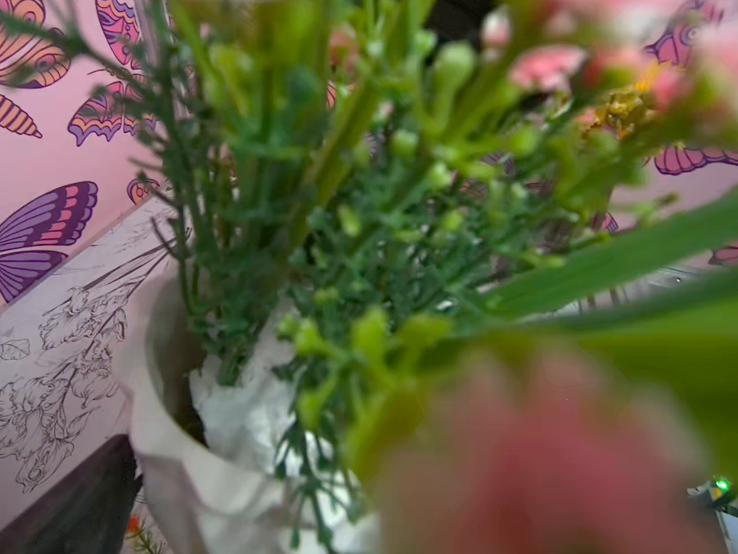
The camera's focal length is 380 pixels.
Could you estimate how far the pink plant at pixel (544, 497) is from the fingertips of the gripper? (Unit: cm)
The pink plant at pixel (544, 497) is 5.8 cm away.

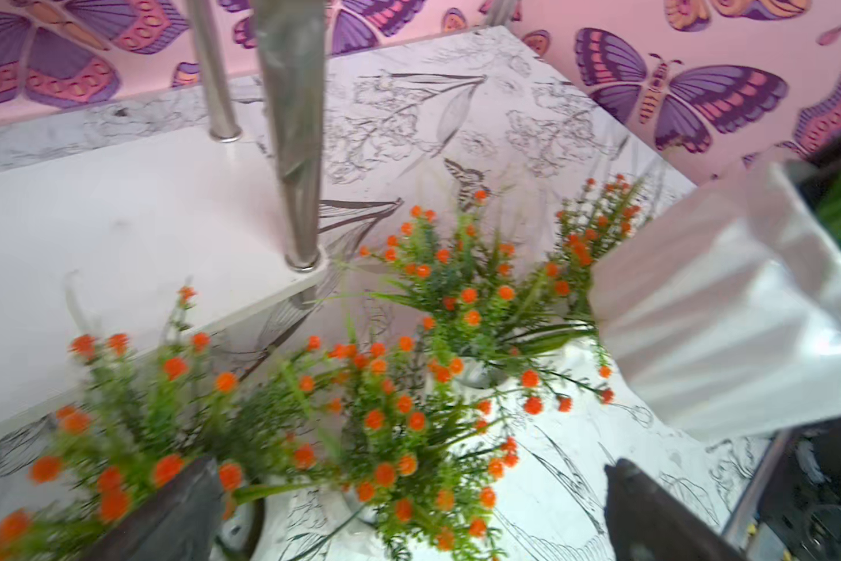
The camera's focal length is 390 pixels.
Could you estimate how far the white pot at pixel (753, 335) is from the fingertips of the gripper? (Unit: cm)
The white pot at pixel (753, 335) is 11.7 cm away.

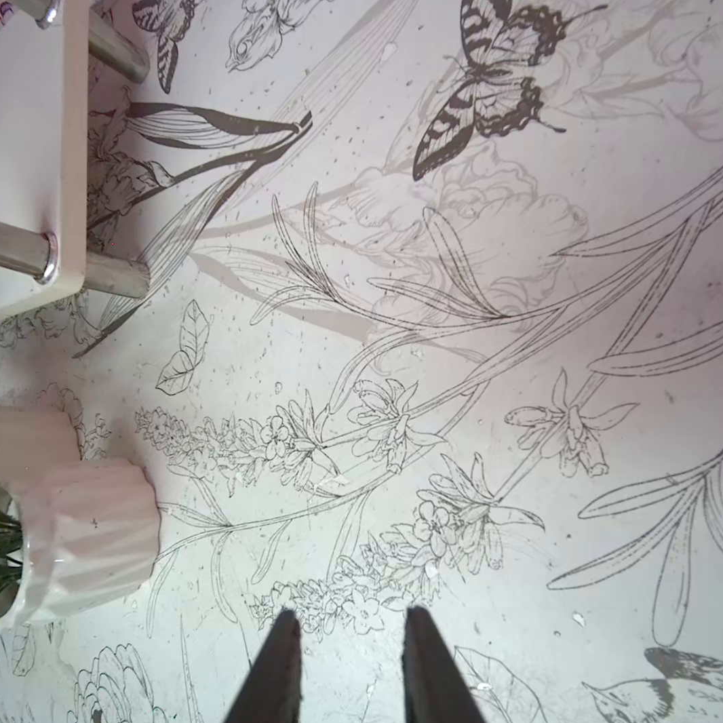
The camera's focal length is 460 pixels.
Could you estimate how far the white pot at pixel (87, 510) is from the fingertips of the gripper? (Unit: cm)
The white pot at pixel (87, 510) is 24.4 cm away.

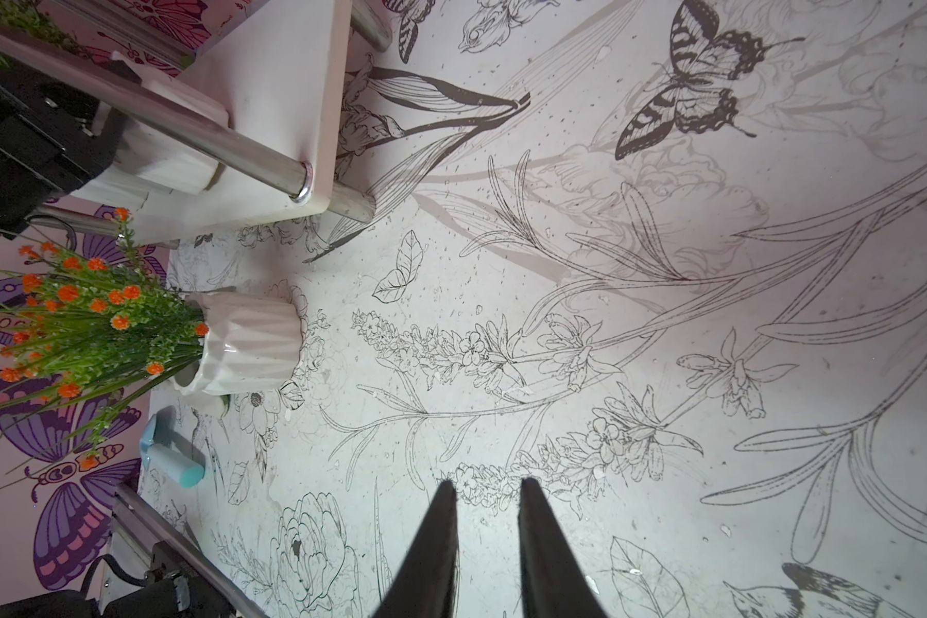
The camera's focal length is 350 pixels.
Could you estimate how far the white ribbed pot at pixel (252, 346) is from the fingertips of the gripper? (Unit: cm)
The white ribbed pot at pixel (252, 346) is 30.6 cm away.

